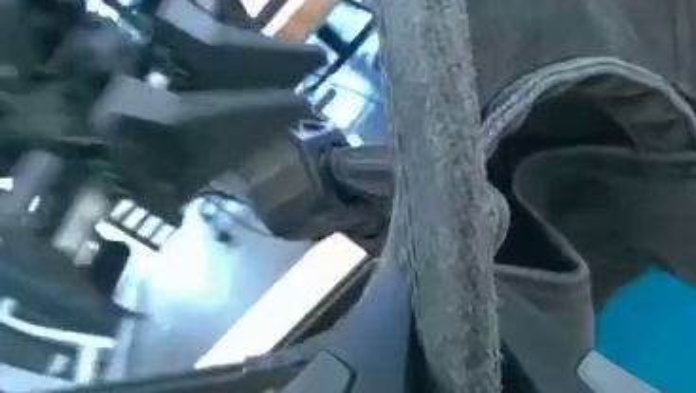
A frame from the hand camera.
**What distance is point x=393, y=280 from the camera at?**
Roughly 99 millimeters from the viewpoint.

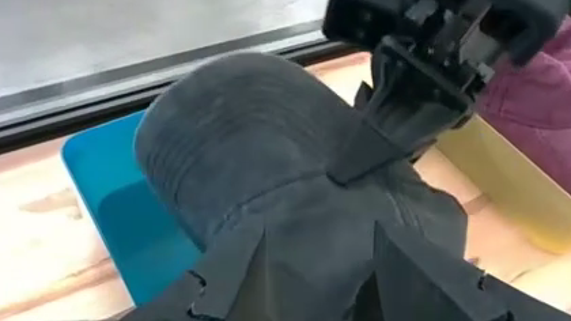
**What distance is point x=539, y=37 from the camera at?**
Roughly 179 millimeters from the viewpoint.

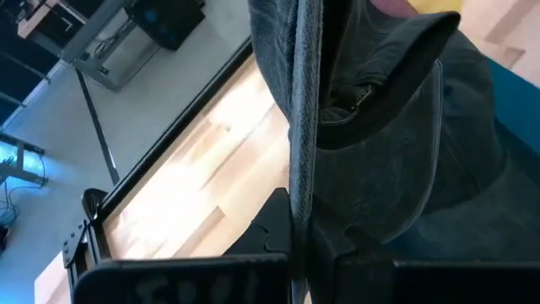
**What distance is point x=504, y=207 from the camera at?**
Roughly 212 millimeters from the viewpoint.

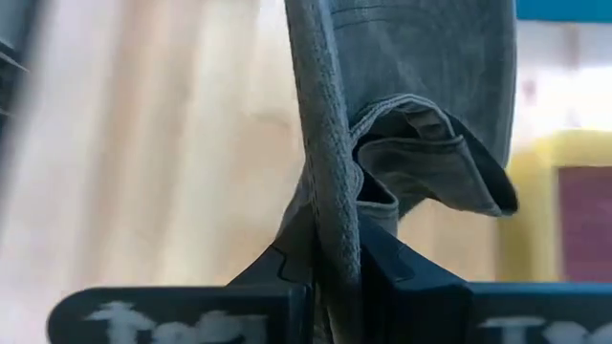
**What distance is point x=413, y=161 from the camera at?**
Roughly 155 millimeters from the viewpoint.

